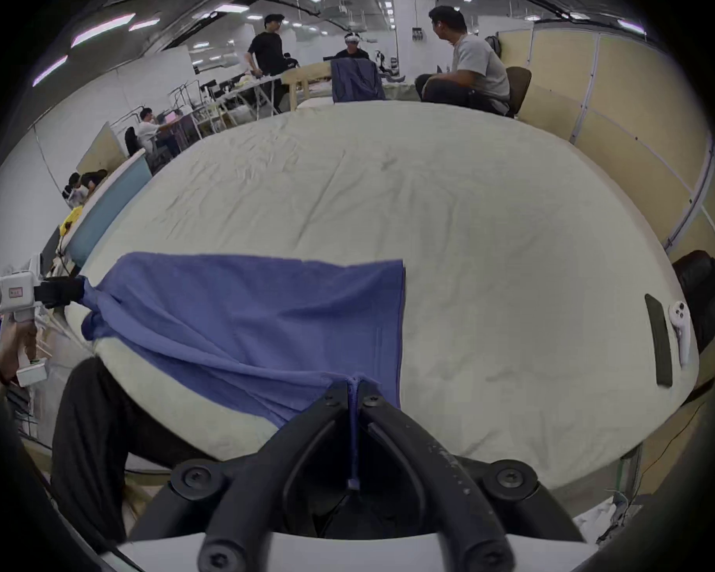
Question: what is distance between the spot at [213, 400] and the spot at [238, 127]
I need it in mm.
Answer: The distance is about 1196 mm.

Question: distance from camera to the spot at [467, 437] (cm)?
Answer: The depth is 12.8 cm.

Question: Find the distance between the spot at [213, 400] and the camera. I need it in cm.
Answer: I'd estimate 16.1 cm.

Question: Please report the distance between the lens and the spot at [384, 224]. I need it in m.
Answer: The camera is 0.258 m from the spot at [384, 224].

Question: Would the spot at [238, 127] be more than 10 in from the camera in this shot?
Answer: Yes.

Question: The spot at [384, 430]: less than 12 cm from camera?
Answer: Yes.

